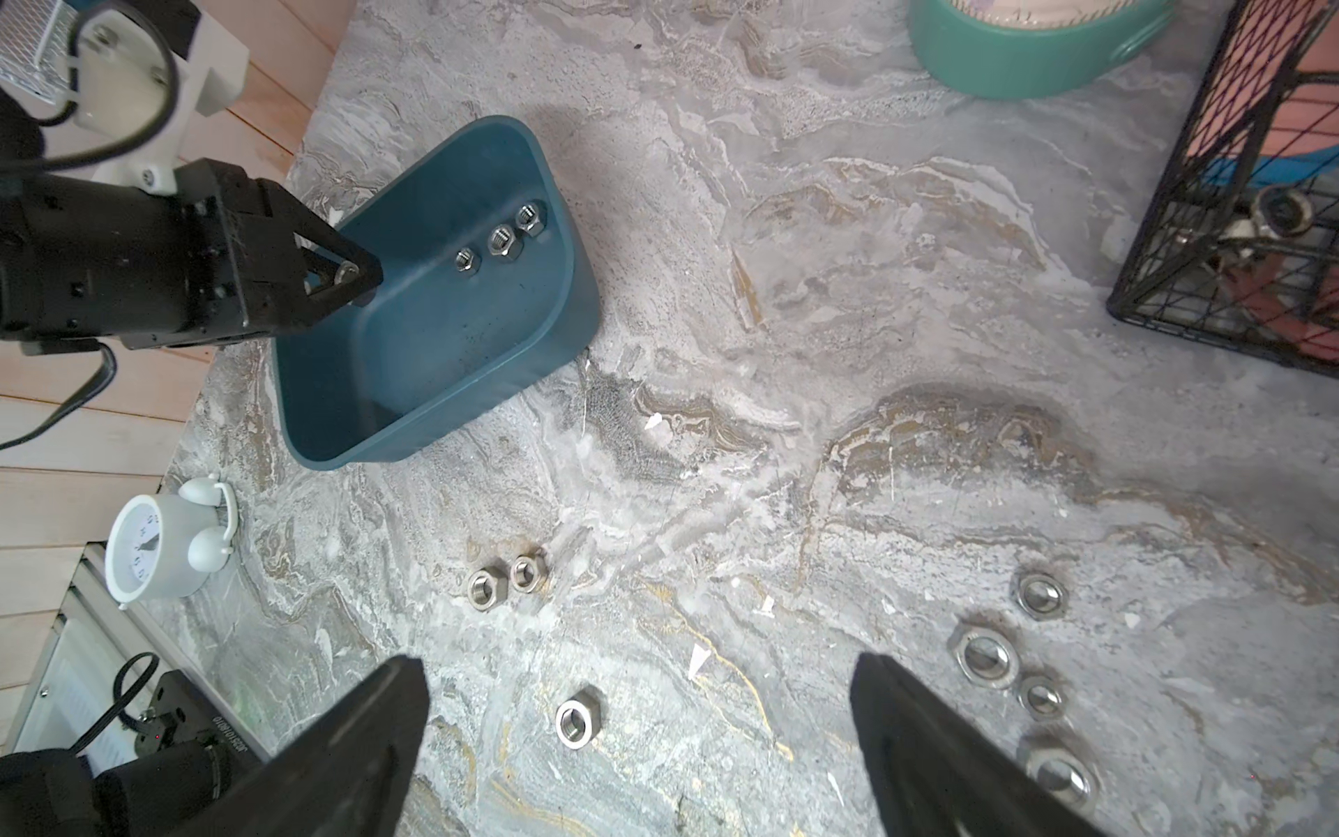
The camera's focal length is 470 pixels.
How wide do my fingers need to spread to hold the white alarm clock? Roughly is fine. 12 centimeters
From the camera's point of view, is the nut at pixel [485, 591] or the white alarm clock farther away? the white alarm clock
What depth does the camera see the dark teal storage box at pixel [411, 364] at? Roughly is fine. 38 centimeters
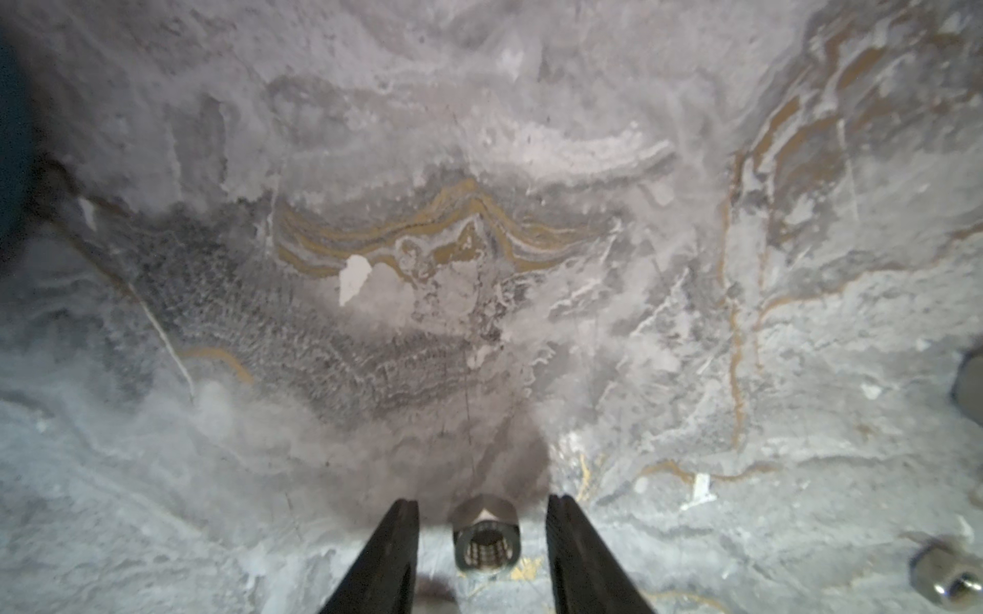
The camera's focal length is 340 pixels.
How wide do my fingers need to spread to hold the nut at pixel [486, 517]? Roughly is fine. 2 centimeters
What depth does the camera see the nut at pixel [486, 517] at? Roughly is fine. 10 centimeters
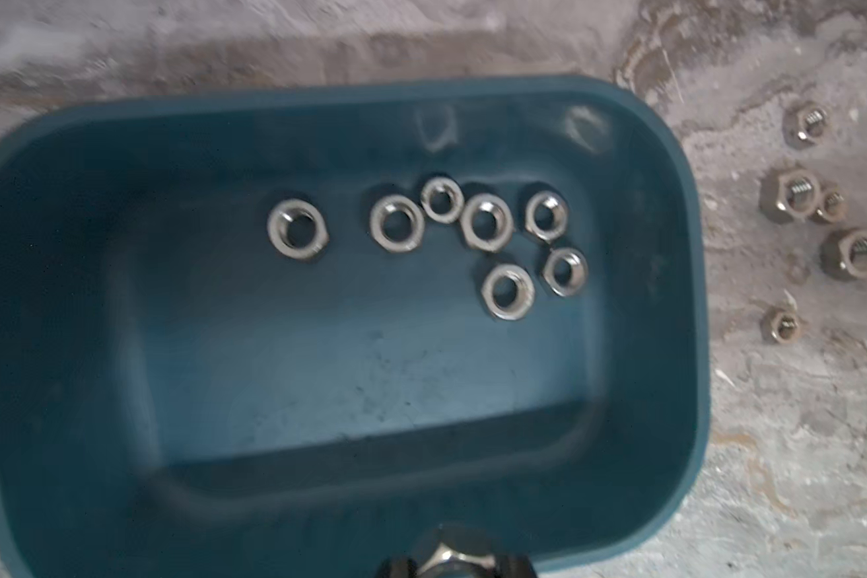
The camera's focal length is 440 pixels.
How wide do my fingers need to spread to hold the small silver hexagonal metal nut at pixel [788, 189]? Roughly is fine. 3 centimeters
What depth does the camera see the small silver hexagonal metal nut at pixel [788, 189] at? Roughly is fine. 23 centimeters
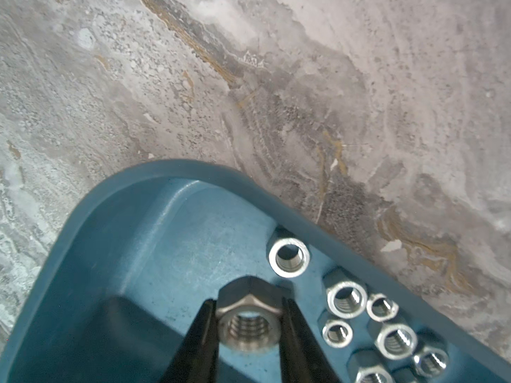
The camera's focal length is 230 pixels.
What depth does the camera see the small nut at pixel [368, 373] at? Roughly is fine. 15 centimeters
